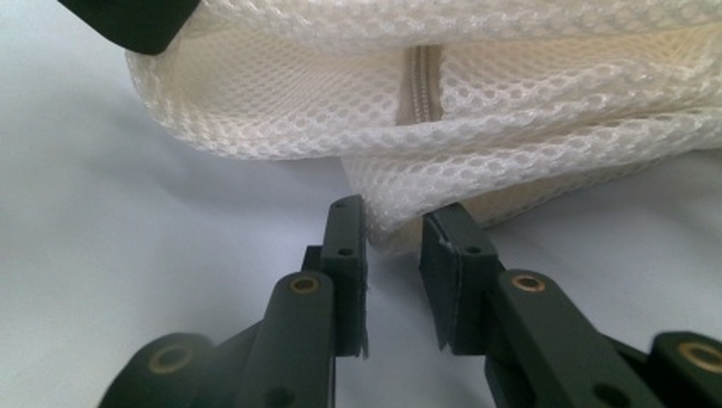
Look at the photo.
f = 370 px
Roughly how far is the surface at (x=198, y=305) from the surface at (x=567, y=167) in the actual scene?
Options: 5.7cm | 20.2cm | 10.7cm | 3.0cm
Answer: 10.7cm
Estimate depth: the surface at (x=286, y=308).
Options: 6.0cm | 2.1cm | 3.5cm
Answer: 6.0cm
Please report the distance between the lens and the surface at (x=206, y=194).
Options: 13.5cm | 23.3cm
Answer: 13.5cm
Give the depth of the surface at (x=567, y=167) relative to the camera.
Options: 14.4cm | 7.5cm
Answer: 7.5cm
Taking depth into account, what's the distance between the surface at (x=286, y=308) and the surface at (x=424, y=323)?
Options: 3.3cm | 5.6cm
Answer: 5.6cm
